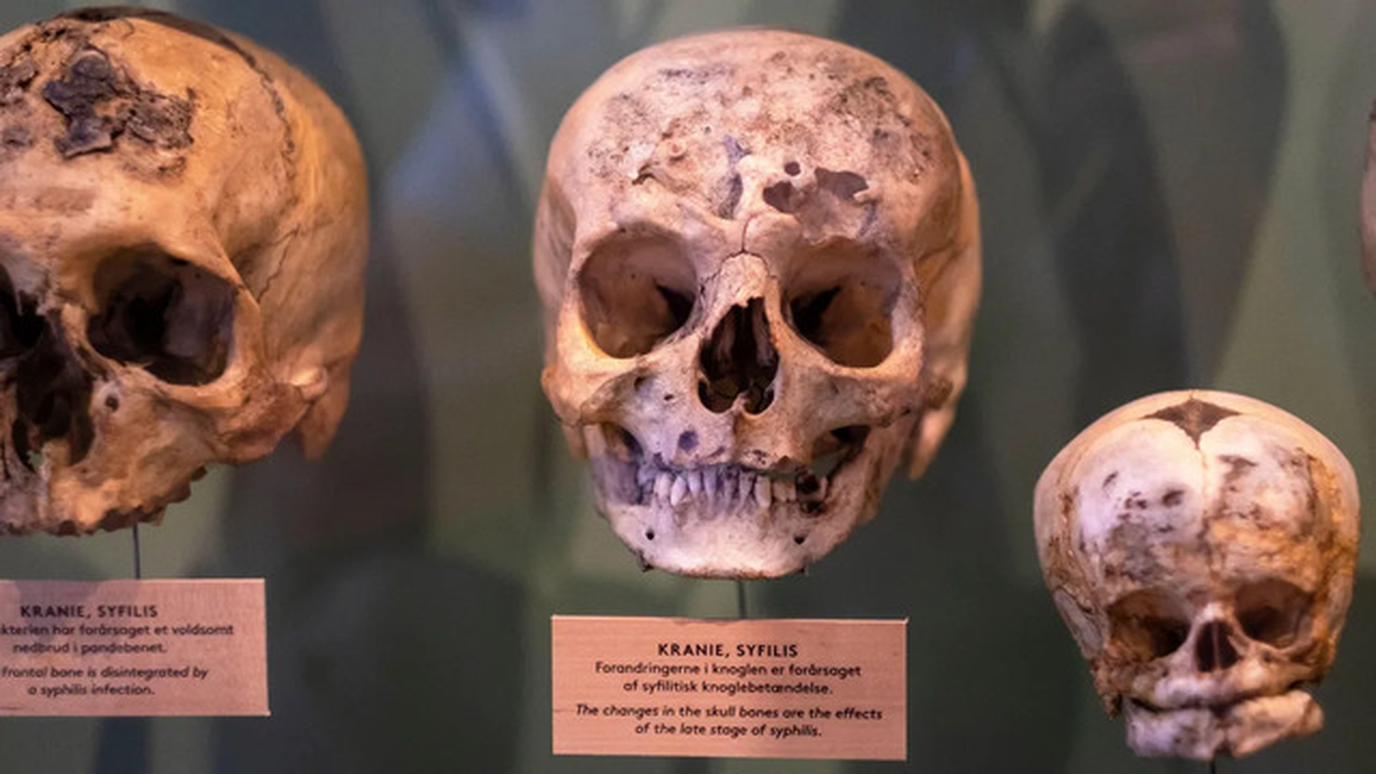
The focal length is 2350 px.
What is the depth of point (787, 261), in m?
0.77
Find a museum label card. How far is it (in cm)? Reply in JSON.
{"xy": [727, 689], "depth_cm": 80.9}
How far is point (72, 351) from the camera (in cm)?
76.6
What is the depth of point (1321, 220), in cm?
90.9
